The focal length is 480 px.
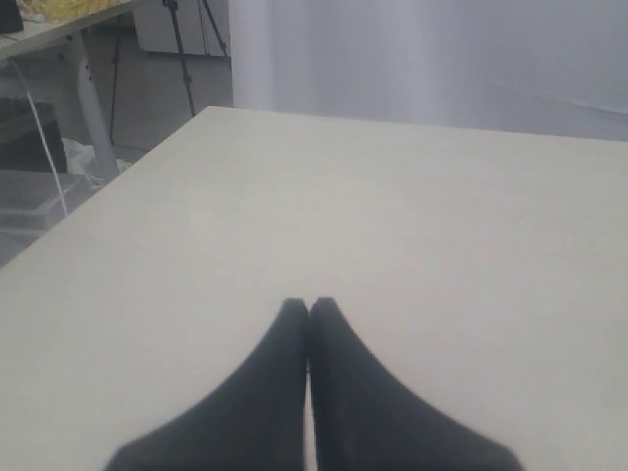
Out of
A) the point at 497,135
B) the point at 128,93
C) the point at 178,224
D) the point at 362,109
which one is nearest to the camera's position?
the point at 178,224

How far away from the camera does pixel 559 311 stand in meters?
0.361

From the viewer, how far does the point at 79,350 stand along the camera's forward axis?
34.4 centimetres

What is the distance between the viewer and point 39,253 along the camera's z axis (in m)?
0.435

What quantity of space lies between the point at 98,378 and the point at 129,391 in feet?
0.083

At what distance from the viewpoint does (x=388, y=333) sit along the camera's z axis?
0.348 m

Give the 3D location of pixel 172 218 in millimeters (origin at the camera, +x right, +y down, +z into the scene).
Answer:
(-138, 5, 477)

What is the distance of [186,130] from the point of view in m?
0.656

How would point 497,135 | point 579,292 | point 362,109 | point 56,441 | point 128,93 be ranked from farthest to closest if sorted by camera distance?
1. point 128,93
2. point 362,109
3. point 497,135
4. point 579,292
5. point 56,441

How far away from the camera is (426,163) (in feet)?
1.860

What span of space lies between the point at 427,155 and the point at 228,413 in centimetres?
54.8

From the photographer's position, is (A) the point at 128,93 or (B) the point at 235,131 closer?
(B) the point at 235,131

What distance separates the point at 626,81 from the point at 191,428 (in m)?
0.952

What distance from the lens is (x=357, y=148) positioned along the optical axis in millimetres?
604

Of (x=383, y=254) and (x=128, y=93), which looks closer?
(x=383, y=254)

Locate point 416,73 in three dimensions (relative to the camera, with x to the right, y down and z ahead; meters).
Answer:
(0.191, -0.258, 0.890)

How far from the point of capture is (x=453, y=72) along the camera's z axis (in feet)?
2.876

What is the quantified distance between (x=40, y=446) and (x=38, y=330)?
3.94 inches

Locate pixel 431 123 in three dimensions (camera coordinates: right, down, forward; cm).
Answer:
(22.8, -17.3, 92.7)

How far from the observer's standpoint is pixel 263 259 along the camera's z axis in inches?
16.61

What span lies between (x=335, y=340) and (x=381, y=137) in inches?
22.00

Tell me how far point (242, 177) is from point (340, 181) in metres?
0.111

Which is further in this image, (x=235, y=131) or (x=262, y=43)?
(x=262, y=43)
